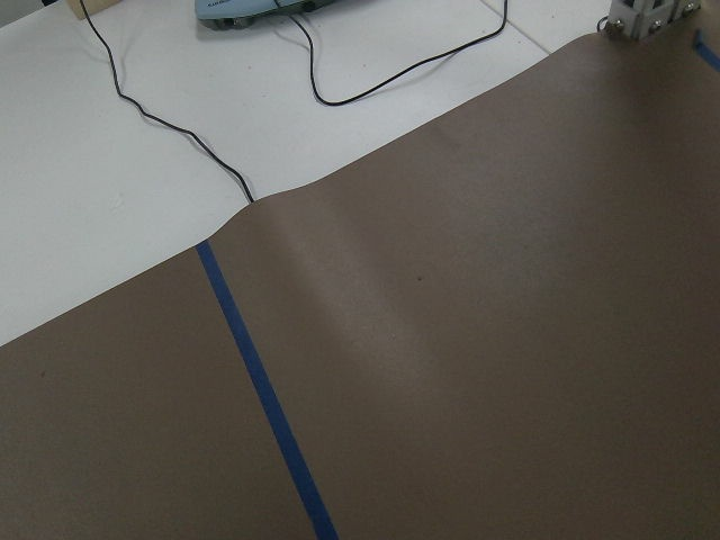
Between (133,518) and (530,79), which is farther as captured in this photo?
(530,79)

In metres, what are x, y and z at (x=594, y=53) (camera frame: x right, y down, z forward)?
(0.184, -0.173, 0.412)

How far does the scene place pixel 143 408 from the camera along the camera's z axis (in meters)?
0.331

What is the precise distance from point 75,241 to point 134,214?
0.220 feet

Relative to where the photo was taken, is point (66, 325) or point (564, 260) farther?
point (66, 325)

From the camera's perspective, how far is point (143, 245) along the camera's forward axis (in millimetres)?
538

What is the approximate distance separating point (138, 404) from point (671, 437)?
0.307 meters

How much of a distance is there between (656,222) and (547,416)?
147mm

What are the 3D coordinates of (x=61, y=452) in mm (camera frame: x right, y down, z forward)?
(-187, 112, 326)

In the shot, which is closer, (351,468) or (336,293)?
(351,468)

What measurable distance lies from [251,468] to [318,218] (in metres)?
0.175

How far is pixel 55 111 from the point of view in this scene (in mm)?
679

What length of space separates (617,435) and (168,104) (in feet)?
1.984

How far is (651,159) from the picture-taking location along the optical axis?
35.5 cm

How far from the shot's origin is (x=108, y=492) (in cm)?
30.8

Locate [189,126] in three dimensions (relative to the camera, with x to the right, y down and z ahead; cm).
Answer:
(-20.2, -17.3, 61.9)

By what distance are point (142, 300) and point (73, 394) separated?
7.5 centimetres

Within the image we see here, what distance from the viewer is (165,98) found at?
653 millimetres

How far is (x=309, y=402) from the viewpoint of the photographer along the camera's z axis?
1.026 feet

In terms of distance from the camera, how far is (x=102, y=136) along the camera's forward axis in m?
0.637

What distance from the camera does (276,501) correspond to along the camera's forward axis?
0.944 feet

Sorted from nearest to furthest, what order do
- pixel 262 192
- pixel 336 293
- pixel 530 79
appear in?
pixel 336 293 < pixel 530 79 < pixel 262 192

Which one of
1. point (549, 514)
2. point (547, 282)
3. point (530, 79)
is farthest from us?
point (530, 79)
